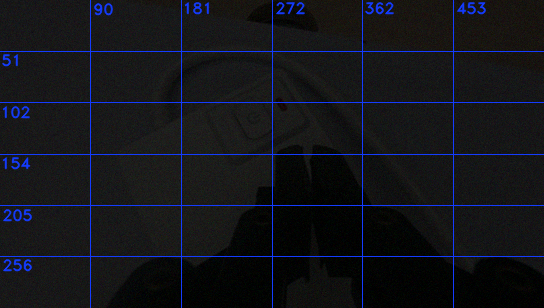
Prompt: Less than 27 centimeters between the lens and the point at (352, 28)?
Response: Yes

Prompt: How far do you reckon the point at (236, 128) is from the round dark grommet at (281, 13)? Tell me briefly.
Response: Close to 11.6 centimeters.

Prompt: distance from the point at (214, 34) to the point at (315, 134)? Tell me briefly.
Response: ~9.4 centimeters

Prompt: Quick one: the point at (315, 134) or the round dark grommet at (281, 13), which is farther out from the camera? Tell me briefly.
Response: The round dark grommet at (281, 13), by depth.

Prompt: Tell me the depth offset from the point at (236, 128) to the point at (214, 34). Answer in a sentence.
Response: It's 4.7 centimeters farther away.

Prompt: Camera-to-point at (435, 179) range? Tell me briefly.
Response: Depth: 14.6 centimeters.

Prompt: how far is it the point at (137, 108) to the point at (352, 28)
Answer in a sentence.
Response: It's about 14.4 centimeters.

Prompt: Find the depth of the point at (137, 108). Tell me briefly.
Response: Roughly 16.6 centimeters.

